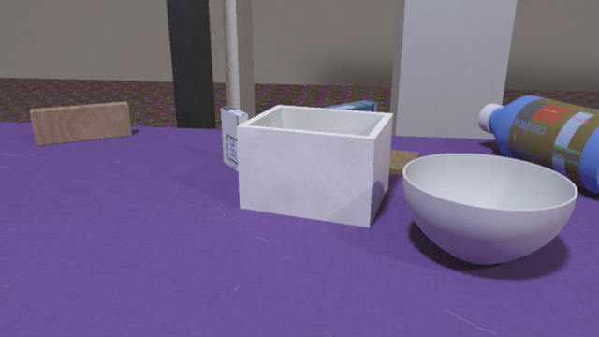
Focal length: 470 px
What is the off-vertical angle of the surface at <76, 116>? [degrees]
0
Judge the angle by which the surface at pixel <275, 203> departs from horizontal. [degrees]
90
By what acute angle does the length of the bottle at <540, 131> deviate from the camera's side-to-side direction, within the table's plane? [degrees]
71
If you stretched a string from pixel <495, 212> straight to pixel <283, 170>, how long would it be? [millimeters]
146
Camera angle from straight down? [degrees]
71
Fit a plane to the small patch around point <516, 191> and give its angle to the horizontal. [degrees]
67
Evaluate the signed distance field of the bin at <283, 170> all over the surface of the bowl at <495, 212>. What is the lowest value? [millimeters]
21
